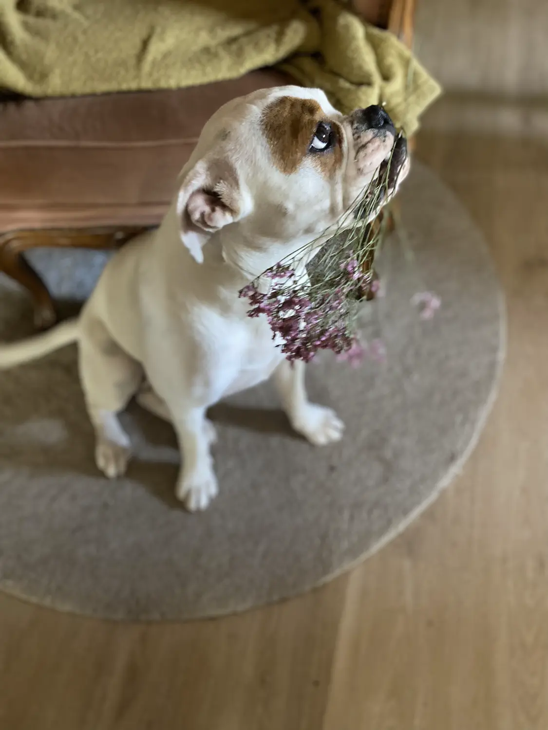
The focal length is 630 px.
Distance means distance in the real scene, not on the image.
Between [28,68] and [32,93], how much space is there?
59 millimetres

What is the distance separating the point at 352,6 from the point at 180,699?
1.57 m

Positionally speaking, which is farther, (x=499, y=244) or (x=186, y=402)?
(x=499, y=244)

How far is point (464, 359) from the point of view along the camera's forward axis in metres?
1.79

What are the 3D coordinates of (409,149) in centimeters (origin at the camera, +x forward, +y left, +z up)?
(165, -35, 56)

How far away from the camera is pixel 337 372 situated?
1.78 meters

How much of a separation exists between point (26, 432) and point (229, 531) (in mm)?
628

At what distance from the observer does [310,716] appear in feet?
4.45

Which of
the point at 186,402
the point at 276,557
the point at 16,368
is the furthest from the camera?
the point at 16,368

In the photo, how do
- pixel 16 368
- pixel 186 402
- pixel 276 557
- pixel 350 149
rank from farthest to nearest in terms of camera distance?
pixel 16 368 > pixel 276 557 > pixel 186 402 > pixel 350 149

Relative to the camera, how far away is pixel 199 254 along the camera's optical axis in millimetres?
926

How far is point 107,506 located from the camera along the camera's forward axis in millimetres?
1610

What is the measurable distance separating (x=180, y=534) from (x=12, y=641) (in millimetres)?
442

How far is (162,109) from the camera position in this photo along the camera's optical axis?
135 cm

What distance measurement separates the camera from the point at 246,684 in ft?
4.57

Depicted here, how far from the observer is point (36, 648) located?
145cm

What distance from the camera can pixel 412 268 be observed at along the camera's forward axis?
1960 mm

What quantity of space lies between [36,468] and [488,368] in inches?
49.5

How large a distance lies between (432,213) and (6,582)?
1.63 metres

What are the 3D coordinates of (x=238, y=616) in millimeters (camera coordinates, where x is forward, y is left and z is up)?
(1464, 81, -582)

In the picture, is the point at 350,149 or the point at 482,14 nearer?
the point at 350,149

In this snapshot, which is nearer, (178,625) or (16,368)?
(178,625)

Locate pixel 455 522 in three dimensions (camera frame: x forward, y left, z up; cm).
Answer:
(157, -45, -39)
